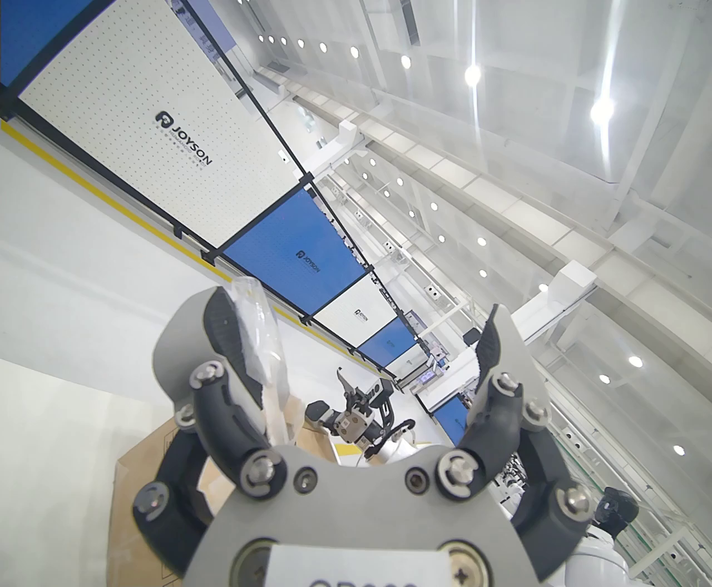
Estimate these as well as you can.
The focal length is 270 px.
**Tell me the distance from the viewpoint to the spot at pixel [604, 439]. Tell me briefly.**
Around 9.29 m.

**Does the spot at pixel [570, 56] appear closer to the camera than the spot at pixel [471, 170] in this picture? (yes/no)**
yes

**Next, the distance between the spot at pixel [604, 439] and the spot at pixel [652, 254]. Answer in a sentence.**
It comes to 7.31 m.

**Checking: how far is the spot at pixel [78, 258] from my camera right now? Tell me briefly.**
Roughly 1.17 m from the viewpoint.

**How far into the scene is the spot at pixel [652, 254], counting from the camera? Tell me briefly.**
Approximately 6.36 m.

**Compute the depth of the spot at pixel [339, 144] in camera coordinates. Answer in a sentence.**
That's 12.47 m.

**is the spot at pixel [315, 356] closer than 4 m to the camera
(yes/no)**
yes

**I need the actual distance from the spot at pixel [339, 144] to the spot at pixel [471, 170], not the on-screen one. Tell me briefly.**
Approximately 6.30 m.

